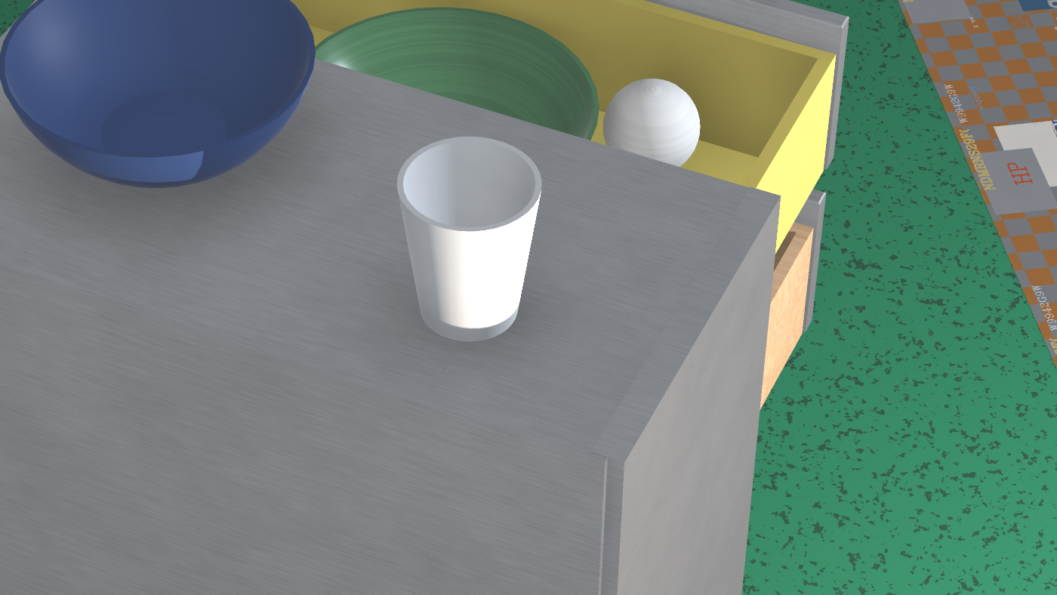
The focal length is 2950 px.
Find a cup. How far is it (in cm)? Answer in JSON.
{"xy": [469, 260], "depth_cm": 140.6}
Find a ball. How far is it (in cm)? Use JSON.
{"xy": [653, 121], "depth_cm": 169.7}
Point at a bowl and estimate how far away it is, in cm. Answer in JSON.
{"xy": [157, 83], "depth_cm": 158.8}
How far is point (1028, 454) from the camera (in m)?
2.134
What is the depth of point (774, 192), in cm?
164.4
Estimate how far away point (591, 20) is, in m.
1.737
